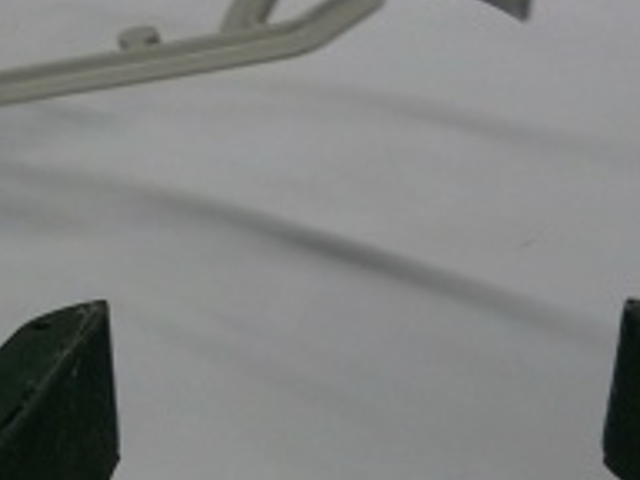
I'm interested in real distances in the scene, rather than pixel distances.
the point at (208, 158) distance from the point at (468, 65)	12.5 centimeters
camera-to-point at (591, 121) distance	29.0 centimeters
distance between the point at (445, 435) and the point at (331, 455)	3.0 centimeters
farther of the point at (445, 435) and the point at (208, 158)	the point at (208, 158)
